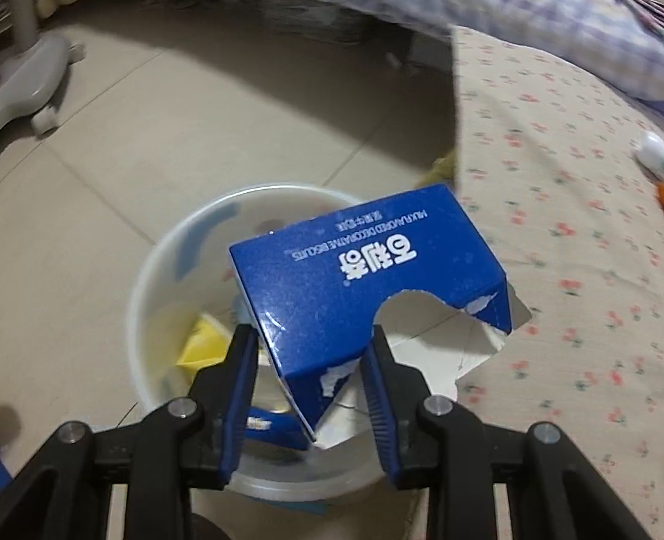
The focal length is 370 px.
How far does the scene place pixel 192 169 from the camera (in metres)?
0.609

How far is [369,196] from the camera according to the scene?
24.56 inches

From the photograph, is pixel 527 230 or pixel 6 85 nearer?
pixel 527 230

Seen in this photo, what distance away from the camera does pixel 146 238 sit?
1.779 feet

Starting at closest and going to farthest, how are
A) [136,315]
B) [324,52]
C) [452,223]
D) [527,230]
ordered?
[452,223] → [136,315] → [527,230] → [324,52]

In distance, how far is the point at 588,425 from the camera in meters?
0.171

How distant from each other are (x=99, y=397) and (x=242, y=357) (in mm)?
469

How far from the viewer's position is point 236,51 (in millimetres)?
777

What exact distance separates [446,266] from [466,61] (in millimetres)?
305

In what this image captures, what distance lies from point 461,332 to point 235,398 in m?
0.082

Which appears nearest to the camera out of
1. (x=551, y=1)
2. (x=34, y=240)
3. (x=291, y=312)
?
(x=291, y=312)

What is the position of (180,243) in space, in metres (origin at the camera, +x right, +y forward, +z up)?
(-0.090, 0.210, 0.015)

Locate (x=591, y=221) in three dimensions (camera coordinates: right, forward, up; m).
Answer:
(0.199, 0.234, 0.033)

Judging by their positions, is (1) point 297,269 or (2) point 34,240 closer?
(1) point 297,269

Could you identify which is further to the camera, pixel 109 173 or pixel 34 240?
pixel 109 173

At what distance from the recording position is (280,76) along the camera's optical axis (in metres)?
0.743

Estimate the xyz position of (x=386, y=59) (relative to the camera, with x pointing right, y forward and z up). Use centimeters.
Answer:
(14.1, 80.8, 51.0)

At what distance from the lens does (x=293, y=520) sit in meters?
0.398

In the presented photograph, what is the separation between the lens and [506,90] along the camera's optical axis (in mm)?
303

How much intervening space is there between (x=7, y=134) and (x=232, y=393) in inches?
38.94

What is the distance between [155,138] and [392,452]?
726mm

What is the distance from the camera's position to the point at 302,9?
74.3 cm

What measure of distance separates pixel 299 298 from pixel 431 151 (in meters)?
0.652
